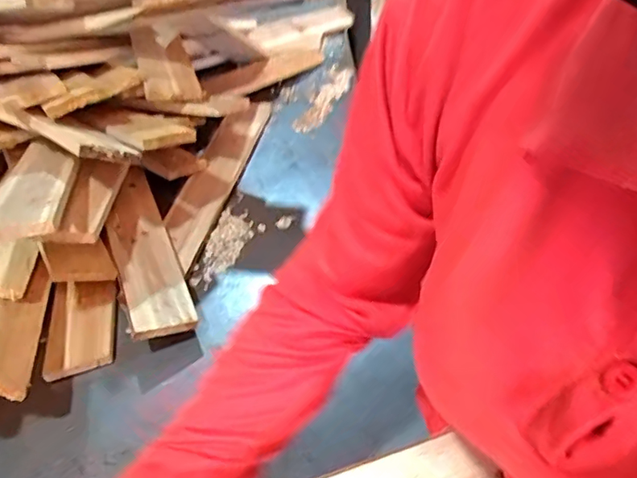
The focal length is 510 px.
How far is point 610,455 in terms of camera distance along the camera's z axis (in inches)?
7.16

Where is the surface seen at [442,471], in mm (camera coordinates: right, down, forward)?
(81, 153, 323)

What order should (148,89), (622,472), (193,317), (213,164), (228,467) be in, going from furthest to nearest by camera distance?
(213,164), (148,89), (193,317), (228,467), (622,472)

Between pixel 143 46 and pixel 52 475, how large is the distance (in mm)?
690

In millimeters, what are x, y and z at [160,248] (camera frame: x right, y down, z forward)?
(-226, 15, 736)

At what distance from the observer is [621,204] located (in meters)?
0.17

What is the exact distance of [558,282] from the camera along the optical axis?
0.19 metres

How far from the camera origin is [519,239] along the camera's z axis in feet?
0.66

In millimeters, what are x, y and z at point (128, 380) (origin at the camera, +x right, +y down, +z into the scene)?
(-233, 174, 616)

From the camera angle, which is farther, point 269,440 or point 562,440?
point 269,440

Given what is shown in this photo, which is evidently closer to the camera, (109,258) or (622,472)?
(622,472)

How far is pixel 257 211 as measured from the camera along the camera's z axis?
2.678 feet

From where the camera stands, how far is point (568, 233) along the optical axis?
0.619 feet

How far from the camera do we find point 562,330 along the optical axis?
0.638ft

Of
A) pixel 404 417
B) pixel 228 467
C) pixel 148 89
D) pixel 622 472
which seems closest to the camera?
pixel 622 472

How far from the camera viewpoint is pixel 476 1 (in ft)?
0.67

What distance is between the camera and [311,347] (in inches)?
14.38

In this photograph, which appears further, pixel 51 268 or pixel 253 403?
pixel 51 268

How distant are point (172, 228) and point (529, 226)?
2.131 feet

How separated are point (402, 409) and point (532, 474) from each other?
0.38m

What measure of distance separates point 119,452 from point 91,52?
60.2cm

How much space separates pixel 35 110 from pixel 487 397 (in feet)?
2.28

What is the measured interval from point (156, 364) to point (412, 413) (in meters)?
0.32
